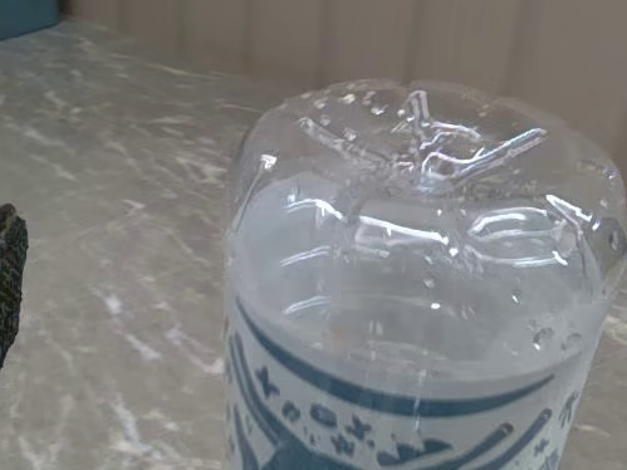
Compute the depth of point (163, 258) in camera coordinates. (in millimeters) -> 440 mm
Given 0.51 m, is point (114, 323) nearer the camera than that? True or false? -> true
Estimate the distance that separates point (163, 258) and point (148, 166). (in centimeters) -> 11.1 cm
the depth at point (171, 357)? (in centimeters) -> 37.0 cm
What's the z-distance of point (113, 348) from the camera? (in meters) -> 0.371 m
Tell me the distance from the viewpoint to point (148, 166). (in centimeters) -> 53.1 cm
